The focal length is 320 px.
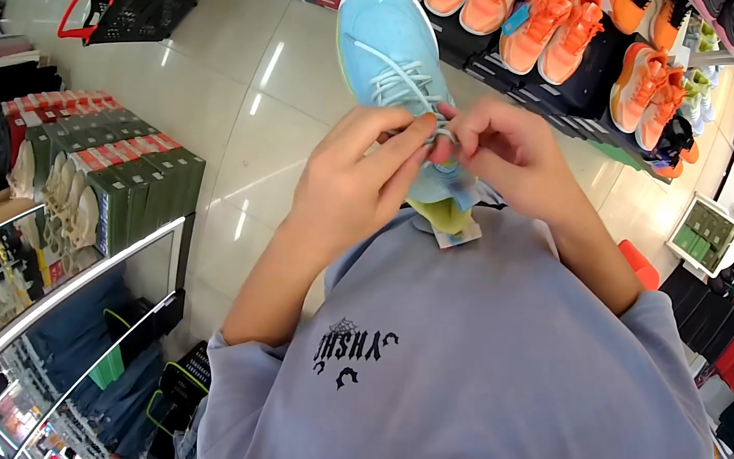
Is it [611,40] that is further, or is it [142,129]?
[142,129]

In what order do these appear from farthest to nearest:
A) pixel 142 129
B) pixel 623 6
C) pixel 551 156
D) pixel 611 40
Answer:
pixel 142 129 > pixel 611 40 > pixel 623 6 > pixel 551 156

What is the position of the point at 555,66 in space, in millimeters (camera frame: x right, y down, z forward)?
(442, -386, 593)

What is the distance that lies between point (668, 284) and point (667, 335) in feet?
6.434

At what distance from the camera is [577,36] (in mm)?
521

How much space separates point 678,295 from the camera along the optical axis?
1.276 meters

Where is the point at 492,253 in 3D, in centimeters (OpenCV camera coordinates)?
(12.5, 2.6, 30.3)

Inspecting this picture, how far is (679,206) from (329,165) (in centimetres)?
217.5

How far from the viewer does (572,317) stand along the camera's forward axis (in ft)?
0.671

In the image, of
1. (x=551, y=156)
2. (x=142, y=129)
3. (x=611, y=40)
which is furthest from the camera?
(x=142, y=129)

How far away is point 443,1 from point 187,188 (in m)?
1.498

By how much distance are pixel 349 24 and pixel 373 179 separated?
15.4 cm

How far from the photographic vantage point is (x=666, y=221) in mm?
1307

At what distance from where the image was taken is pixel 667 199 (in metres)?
1.304

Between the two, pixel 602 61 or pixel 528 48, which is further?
pixel 602 61

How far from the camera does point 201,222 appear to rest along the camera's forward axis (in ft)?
5.531

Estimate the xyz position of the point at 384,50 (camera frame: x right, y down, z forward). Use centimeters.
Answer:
(1.1, -15.2, 24.3)

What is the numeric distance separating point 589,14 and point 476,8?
275 millimetres

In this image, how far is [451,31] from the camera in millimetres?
712

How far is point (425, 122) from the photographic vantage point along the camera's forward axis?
221 mm

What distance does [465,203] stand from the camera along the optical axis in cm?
25.3

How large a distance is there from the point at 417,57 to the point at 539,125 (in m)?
0.121

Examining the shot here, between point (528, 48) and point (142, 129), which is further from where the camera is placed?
point (142, 129)
